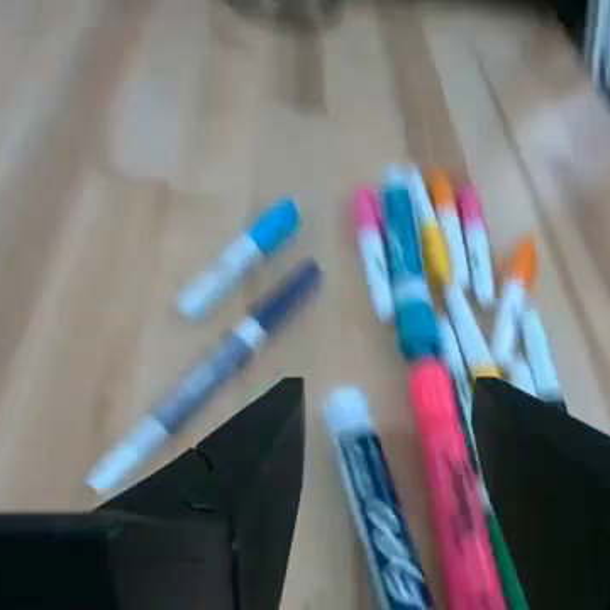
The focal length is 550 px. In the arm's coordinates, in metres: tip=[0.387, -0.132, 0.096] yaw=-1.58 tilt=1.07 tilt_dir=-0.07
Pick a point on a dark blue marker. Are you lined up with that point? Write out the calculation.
Dark blue marker: pixel (371, 499)
Spot straight below the gripper: (338, 567)
Offset right in the image ≈ 0.009 m
Offset up in the image ≈ 0.017 m
Image right, in the arm's axes = (cos(yaw), sin(yaw)) = (cos(-1.58), sin(-1.58)) = (-0.009, -1.000)
Image up, in the arm's axes = (-sin(yaw), cos(yaw)) = (1.000, -0.009)
Move = offset right × image right + offset up × image up = 0.009 × (-0.009, -1.000) + 0.017 × (1.000, -0.009) = (0.017, -0.009) m
New position = tip + move = (0.387, -0.132) + (0.017, -0.009) = (0.404, -0.141) m
Length of the move = √(0.017² + (-0.009)²) = 0.019 m
Lined up (within 0.02 m)? 0.019 < 0.02, so yes
